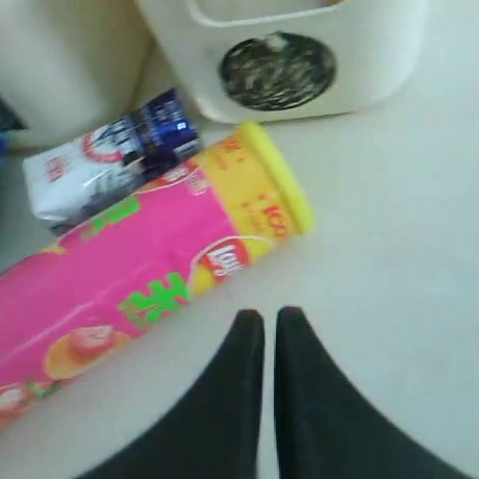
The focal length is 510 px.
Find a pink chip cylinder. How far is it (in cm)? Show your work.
Pixel: (96, 303)
Edge pixels: (64, 236), (132, 339)
Size in the image = √((132 − 64)² + (339 − 236)²) = 123 px
True size ≈ 6.5 cm
Depth = focal length × true size / size in the image = 510 × 6.5 / 123 = 27.0 cm
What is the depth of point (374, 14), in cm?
27.0
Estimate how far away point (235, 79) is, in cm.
31.3
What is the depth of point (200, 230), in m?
0.26
